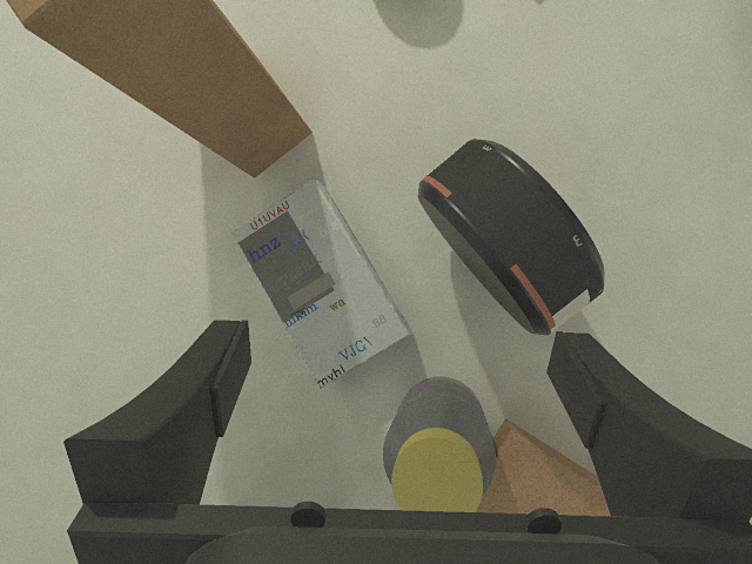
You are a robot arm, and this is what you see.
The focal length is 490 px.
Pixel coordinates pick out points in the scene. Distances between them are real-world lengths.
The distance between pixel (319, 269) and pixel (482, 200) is 9.9 centimeters.
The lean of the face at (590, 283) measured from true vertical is 37 deg.
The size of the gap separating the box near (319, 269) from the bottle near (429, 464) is 2.3 centimeters.
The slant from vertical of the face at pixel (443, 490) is 90 deg.
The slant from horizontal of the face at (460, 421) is 65 deg.
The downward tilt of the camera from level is 81 deg.
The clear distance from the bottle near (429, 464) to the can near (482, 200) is 3.9 centimeters.
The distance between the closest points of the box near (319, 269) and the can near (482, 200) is 3.7 centimeters.
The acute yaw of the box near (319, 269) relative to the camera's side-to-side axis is 59 deg.
